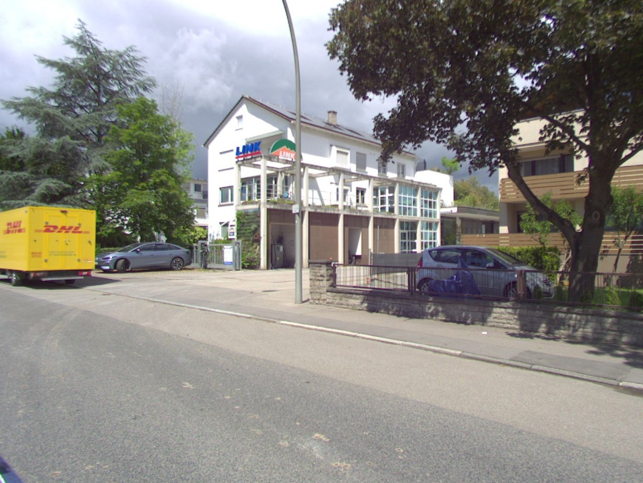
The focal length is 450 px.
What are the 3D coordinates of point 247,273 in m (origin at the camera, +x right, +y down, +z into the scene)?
(-4.08, 1.71, 25.64)

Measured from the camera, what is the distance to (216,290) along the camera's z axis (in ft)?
52.4

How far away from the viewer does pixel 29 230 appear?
16254 mm

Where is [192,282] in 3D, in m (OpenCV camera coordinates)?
(-5.46, 1.69, 19.81)

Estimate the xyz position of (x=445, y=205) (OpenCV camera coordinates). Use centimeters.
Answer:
(1223, -342, 4382)

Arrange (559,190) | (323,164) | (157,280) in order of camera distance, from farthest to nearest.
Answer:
(323,164)
(559,190)
(157,280)

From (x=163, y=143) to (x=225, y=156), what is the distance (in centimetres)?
934

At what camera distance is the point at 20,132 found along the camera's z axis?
1234 inches

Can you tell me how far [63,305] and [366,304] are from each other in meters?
7.87

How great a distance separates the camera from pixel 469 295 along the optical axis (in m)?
8.65

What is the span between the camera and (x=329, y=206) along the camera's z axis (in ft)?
112

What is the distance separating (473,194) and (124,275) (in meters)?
33.6

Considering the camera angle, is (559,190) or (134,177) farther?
(134,177)

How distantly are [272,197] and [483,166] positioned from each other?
24.3 metres

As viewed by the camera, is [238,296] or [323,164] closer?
[238,296]

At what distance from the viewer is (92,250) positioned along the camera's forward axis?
1767 cm

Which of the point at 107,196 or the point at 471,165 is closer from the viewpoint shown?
the point at 471,165

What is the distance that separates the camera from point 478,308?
835cm

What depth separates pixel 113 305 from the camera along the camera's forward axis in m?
12.2

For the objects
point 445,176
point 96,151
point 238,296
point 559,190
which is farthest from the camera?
point 445,176

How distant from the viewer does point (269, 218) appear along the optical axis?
29.6m

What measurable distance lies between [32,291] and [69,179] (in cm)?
1443

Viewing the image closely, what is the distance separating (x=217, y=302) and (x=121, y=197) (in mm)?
16994
